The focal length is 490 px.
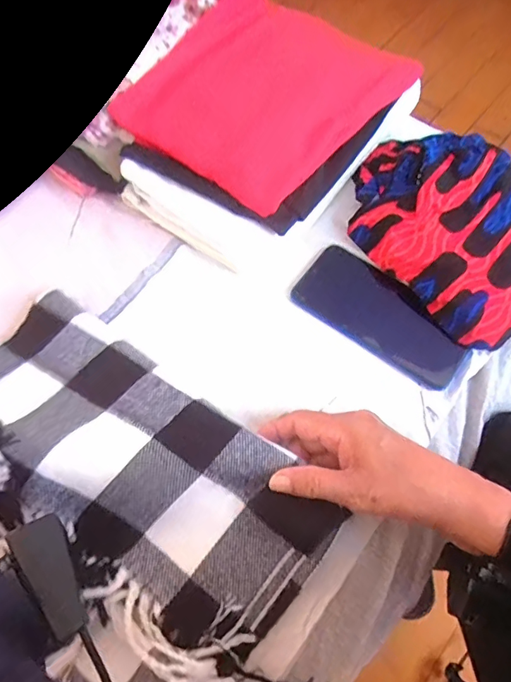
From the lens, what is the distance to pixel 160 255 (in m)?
0.484

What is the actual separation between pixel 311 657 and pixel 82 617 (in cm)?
18.3

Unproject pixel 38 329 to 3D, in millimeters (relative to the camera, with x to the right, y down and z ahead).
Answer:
(-188, -9, 422)

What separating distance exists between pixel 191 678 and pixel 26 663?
109mm

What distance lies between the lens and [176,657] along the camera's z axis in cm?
30.5

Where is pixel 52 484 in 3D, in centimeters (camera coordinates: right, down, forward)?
(-14.4, 10.2, 33.9)

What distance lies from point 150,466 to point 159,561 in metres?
0.072

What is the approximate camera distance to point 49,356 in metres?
0.402

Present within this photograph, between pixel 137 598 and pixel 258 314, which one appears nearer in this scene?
pixel 137 598

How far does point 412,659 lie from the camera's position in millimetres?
731

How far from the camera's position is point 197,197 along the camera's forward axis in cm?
47.1

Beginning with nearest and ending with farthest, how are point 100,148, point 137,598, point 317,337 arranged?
point 137,598 → point 317,337 → point 100,148

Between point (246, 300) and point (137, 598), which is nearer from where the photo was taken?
point (137, 598)

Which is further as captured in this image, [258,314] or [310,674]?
[258,314]

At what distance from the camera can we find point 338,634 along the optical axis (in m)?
0.362

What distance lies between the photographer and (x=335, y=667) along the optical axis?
36.6 cm

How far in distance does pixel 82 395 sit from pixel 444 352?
0.312 metres

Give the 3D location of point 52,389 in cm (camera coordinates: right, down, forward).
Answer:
(-15.9, 3.8, 38.0)

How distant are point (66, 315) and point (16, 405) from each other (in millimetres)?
95

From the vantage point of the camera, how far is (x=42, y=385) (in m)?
0.382

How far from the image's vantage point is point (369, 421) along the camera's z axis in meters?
0.359

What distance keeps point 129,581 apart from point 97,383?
5.88 inches

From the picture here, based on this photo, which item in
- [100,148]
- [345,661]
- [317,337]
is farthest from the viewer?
[100,148]
